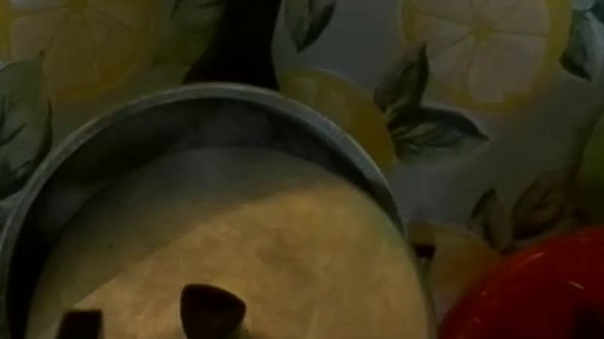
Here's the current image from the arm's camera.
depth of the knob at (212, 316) Roughly 10.9 in from the viewpoint.
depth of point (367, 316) Roughly 12.3 in from the viewpoint.
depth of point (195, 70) Roughly 13.1 in from the viewpoint.
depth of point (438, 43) Roughly 15.1 in from the viewpoint.
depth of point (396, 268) Roughly 12.6 in from the viewpoint.
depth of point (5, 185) Roughly 13.9 in from the viewpoint.
